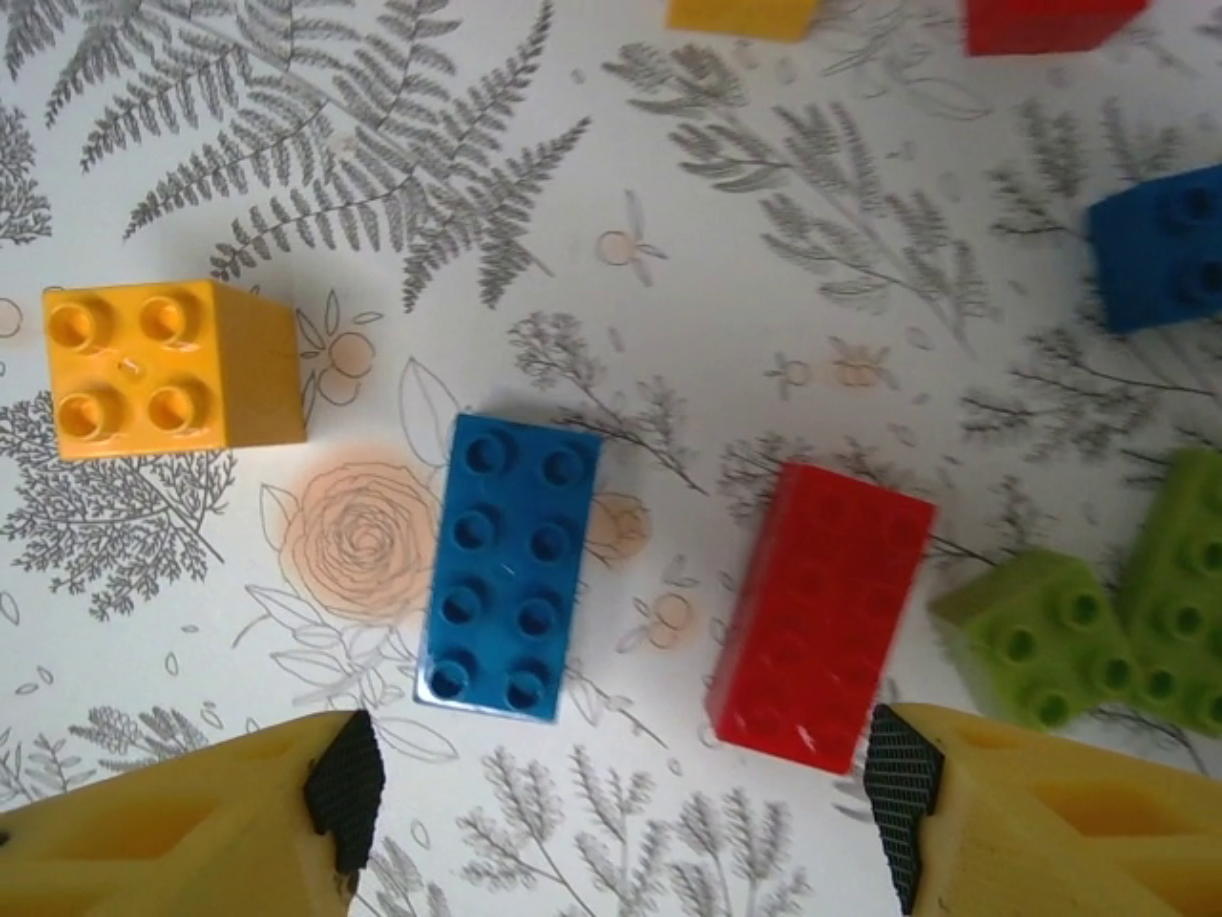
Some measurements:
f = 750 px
[request] In a list sorted by decreasing x-coordinate, would an object exactly at the image centre come after or before the orange-yellow brick at (163, 367)?
[reply] before
[request] If the small green brick at (1037, 621) were turned to face toward the orange-yellow brick at (163, 367), which way would it face in the image, left or right?
[reply] left
[request] Which half, top or bottom, does the small green brick at (1037, 621) occupy after the frame is given a three-quarter turn clockwise?
[reply] top
